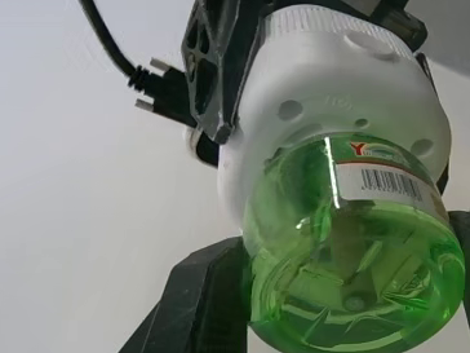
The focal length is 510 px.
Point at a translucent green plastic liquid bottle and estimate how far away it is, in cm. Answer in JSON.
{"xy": [351, 242], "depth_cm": 9.0}
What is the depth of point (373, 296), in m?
0.098
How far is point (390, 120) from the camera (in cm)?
11.6
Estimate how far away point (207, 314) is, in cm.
7.3
